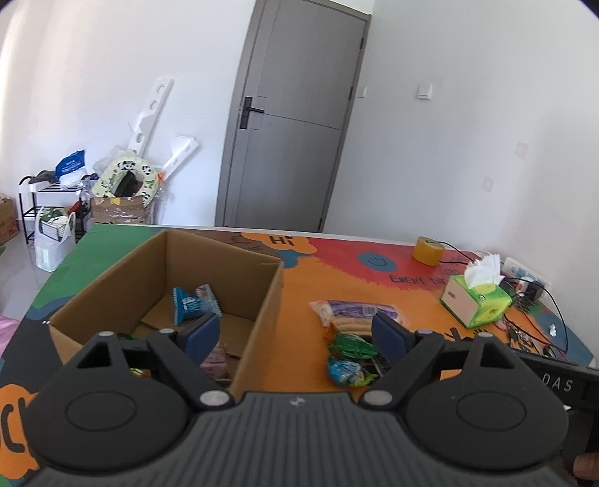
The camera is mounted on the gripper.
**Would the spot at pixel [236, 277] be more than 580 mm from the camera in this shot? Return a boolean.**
false

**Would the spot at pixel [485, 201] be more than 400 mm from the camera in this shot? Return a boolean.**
true

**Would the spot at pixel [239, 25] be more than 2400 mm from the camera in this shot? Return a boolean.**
false

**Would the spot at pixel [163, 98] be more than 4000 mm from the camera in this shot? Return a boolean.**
false

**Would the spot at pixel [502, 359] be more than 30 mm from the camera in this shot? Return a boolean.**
true

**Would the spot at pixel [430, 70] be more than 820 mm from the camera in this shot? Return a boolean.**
true

